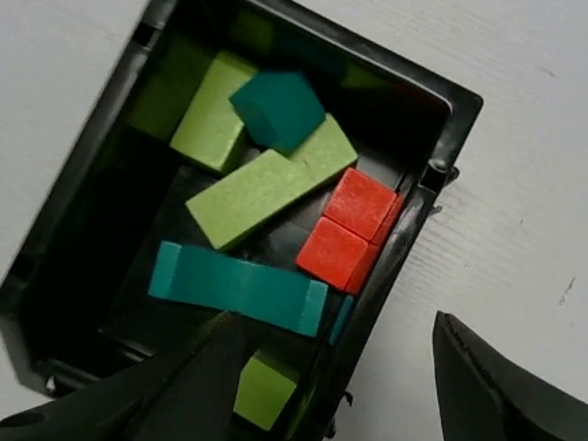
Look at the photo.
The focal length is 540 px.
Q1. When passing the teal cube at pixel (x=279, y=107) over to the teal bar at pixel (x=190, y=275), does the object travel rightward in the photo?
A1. No

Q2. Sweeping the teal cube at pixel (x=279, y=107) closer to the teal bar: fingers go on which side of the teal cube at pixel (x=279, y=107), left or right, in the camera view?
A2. Right

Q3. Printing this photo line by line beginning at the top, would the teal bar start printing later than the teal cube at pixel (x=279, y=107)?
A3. Yes

